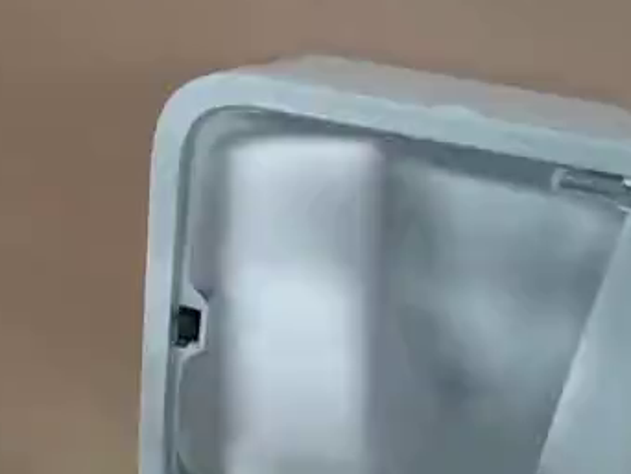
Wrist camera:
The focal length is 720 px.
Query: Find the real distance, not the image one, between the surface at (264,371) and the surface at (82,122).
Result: 161 mm.
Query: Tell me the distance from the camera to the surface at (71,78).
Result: 316 mm.
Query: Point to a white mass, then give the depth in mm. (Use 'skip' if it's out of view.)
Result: (288,334), 218 mm
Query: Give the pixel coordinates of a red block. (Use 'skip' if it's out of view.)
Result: skip
